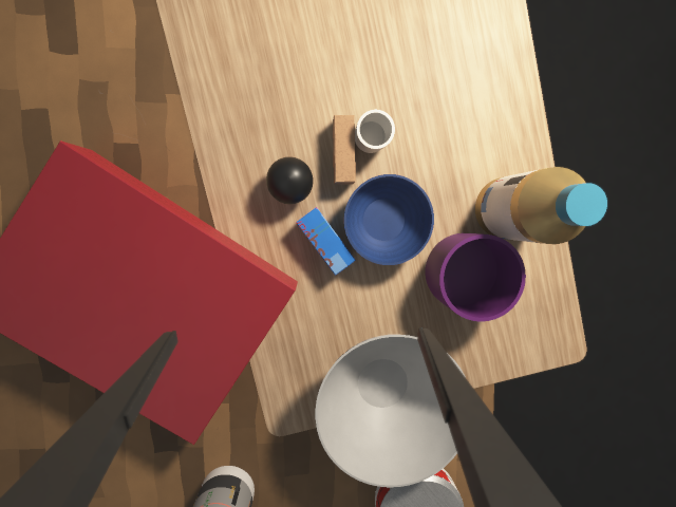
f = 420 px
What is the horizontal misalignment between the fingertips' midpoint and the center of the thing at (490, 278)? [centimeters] 15.5
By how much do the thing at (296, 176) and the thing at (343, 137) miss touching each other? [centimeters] 2.0
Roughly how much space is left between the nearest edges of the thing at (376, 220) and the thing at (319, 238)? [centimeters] 0.5
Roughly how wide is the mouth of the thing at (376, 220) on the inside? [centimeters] 7.9
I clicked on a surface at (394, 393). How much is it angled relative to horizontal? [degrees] 0
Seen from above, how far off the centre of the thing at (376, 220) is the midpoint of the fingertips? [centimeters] 8.1
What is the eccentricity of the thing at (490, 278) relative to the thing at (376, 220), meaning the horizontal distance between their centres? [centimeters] 9.5
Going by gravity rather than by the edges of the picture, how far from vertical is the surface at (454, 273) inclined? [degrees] 90
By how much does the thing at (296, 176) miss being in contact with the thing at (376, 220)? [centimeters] 3.5
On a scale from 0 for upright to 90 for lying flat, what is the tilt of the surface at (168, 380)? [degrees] 90
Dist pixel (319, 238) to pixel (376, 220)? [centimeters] 6.3
